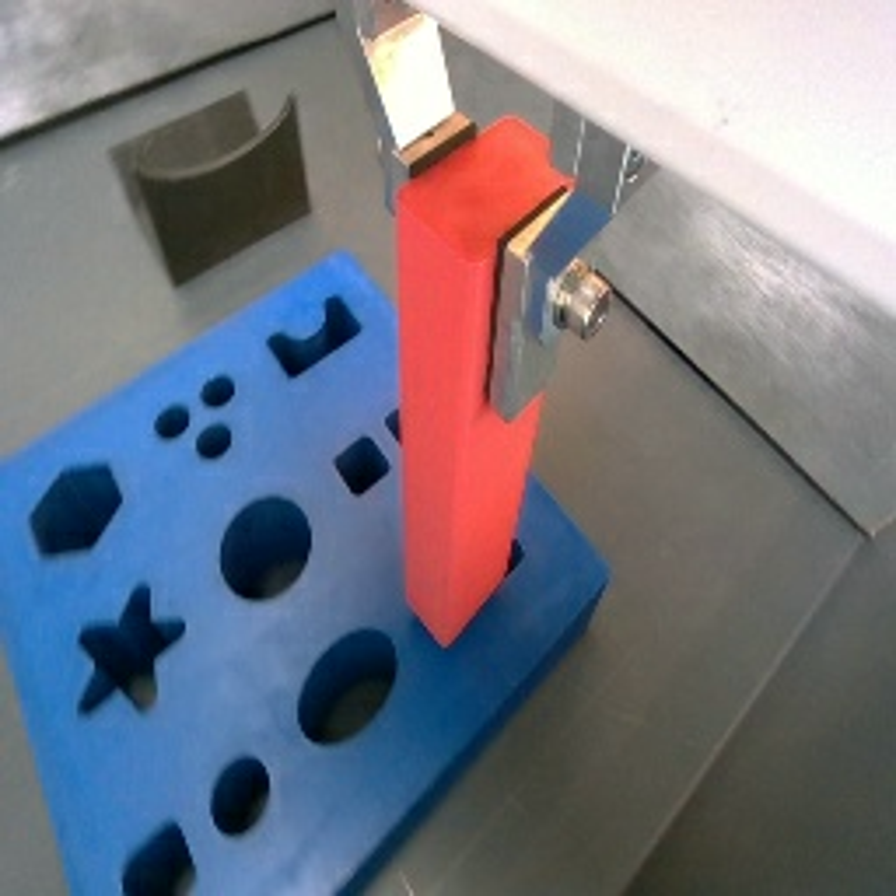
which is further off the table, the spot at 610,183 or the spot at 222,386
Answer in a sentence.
Of the spot at 610,183 and the spot at 222,386, the spot at 610,183 is higher.
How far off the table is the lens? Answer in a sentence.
The camera is 11.1in above the table.
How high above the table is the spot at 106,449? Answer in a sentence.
Measured up from the table, the spot at 106,449 is at 2.0in.
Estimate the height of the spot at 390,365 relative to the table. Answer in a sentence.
The spot at 390,365 is 2.0in above the table.
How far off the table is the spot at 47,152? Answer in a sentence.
Measured up from the table, the spot at 47,152 is at 0.0in.
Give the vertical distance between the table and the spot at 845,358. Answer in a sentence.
Measured up from the table, the spot at 845,358 is at 1.7in.
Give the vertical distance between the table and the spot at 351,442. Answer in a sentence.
Measured up from the table, the spot at 351,442 is at 2.0in.
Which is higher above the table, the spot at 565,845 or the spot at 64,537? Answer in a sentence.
The one that's higher is the spot at 64,537.
